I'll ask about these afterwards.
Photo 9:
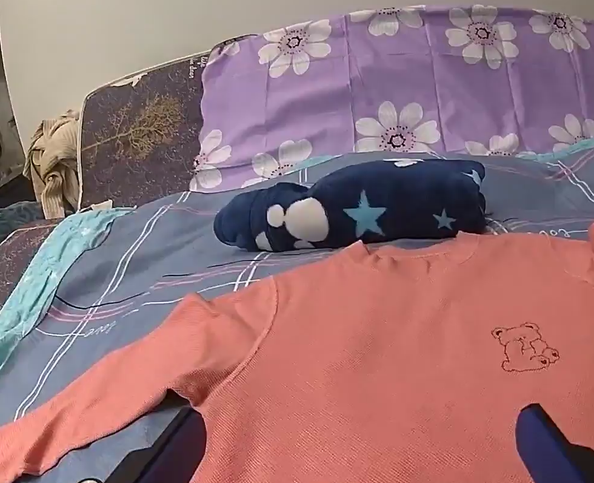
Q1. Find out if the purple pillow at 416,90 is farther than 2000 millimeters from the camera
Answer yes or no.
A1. no

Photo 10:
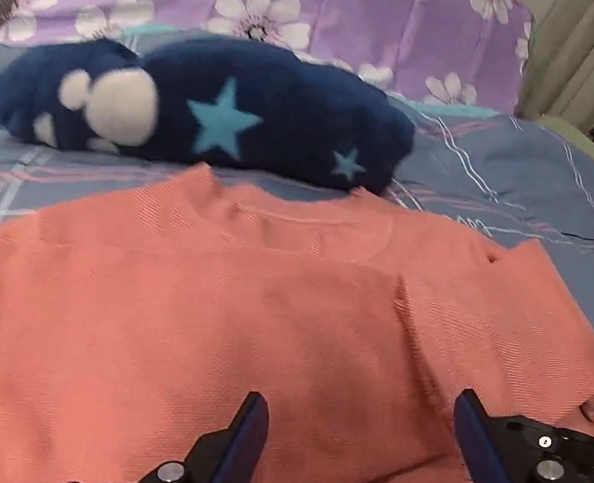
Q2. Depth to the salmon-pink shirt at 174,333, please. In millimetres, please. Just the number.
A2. 141

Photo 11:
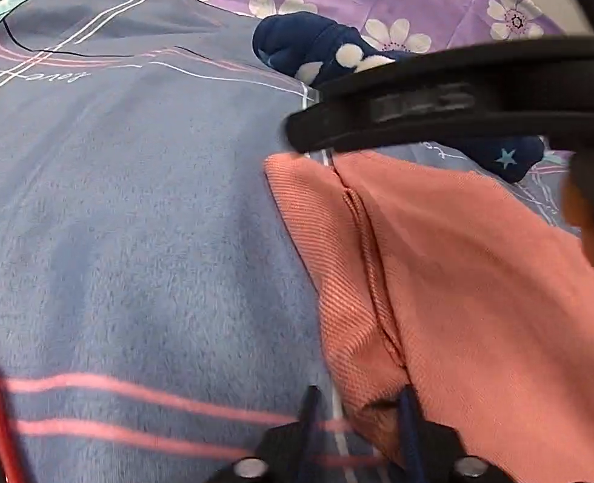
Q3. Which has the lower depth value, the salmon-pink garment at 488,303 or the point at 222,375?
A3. point at 222,375

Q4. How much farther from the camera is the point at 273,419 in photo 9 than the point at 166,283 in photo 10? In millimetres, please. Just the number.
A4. 80

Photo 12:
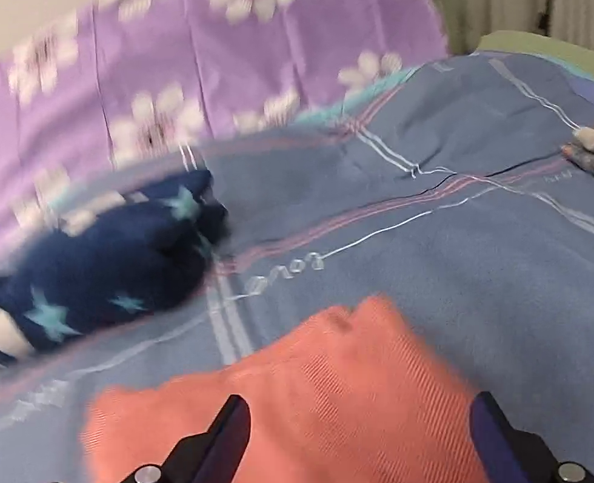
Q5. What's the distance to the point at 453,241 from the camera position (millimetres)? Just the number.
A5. 281

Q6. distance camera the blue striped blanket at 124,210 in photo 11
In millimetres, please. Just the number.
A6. 149

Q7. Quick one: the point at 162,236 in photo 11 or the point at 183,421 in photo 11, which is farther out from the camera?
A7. point at 162,236 in photo 11

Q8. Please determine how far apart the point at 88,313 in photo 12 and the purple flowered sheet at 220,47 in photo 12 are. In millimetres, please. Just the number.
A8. 796

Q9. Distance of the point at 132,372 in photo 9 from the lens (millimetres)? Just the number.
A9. 329

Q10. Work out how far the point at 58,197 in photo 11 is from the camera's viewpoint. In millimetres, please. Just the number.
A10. 147

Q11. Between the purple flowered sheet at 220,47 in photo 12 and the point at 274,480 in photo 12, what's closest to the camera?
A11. point at 274,480 in photo 12

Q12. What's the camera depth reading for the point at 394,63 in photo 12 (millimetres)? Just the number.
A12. 951

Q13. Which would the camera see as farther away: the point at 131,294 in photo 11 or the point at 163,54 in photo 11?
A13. point at 163,54 in photo 11

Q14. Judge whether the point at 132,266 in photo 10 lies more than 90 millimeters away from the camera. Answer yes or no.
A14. yes

